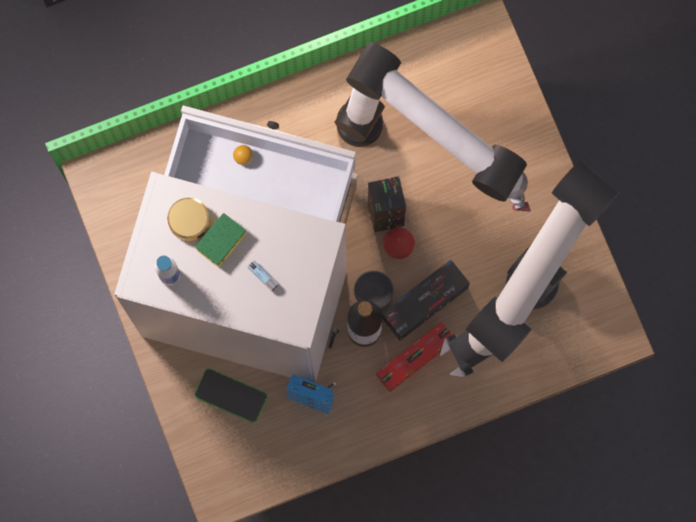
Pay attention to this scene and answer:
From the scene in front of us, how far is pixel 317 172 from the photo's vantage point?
4548mm

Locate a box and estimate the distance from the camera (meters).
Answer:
(425,300), 4.831 meters

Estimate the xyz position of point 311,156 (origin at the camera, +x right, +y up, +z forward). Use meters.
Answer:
(-0.077, 0.219, 4.500)

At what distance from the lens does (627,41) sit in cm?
589.0

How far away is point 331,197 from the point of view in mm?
4538

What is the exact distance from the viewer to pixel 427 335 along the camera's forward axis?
15.907 ft

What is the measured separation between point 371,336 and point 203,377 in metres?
0.408

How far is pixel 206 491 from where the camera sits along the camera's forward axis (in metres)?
4.825

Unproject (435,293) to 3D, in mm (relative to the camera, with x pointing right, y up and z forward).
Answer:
(196, -73, 4834)

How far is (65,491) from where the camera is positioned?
566.6cm

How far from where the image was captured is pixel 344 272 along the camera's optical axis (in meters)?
4.860

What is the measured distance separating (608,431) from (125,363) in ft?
4.238

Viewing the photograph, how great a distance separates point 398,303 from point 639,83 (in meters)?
1.369

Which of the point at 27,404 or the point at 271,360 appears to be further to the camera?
the point at 27,404

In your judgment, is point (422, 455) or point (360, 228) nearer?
point (360, 228)

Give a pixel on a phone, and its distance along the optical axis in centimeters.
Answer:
(230, 395), 485.7 centimeters

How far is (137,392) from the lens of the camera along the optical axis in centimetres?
571.4

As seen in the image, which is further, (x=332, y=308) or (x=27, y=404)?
(x=27, y=404)

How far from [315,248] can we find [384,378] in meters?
0.549
